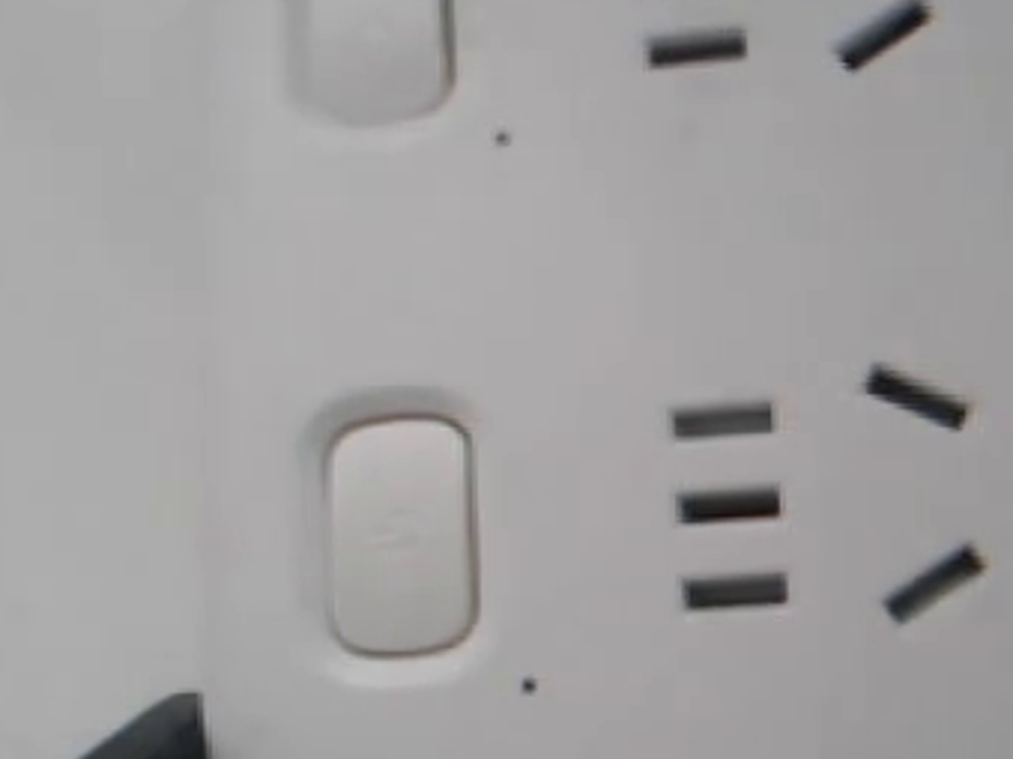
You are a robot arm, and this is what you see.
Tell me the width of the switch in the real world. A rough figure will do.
1 centimeter
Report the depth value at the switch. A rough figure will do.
10 centimeters
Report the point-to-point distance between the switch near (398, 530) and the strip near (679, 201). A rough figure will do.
3 centimeters
